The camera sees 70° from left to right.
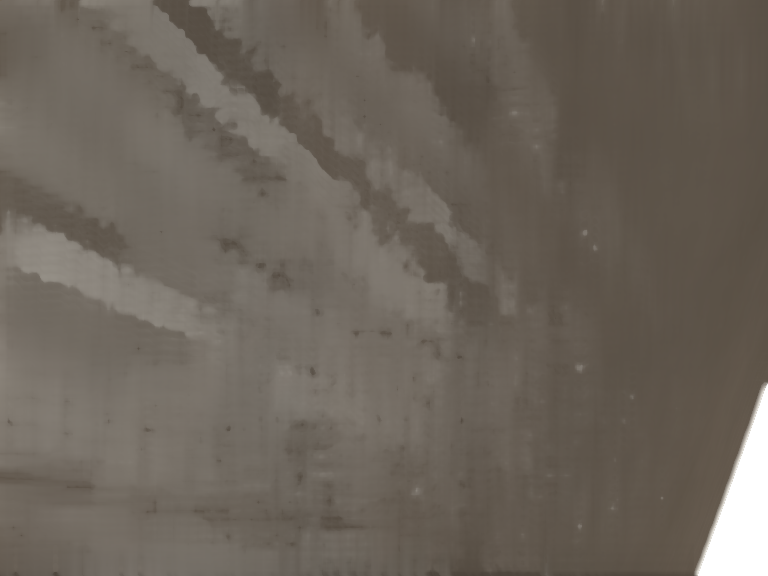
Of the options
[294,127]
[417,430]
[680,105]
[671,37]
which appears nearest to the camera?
[294,127]

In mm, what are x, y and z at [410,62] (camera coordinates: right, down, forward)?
(6, -47, 115)

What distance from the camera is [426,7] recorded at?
114 millimetres

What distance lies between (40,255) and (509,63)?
0.12 m

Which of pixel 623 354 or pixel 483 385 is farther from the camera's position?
pixel 623 354

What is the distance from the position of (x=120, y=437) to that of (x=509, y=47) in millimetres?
124

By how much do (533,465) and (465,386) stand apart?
8.2 cm

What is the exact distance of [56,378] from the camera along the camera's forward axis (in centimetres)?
7.9

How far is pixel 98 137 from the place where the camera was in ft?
0.25

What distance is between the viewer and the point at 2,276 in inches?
2.80

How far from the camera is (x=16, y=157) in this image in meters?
0.07

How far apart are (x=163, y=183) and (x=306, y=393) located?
0.178 ft

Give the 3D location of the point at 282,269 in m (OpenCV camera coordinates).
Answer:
(-0.019, -0.004, 0.104)

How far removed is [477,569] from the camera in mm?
212

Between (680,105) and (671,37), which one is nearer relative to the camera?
(671,37)

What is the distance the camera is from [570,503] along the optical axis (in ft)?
0.91

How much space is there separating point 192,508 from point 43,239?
0.06 meters

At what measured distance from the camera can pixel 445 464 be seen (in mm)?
171

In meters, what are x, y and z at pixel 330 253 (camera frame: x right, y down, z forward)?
(-0.011, -0.007, 0.112)

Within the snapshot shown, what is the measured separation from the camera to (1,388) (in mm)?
74

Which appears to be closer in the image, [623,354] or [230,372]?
[230,372]

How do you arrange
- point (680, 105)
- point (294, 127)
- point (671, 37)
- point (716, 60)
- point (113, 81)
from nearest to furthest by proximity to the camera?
point (113, 81) < point (294, 127) < point (671, 37) < point (680, 105) < point (716, 60)

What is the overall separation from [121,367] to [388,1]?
82 mm
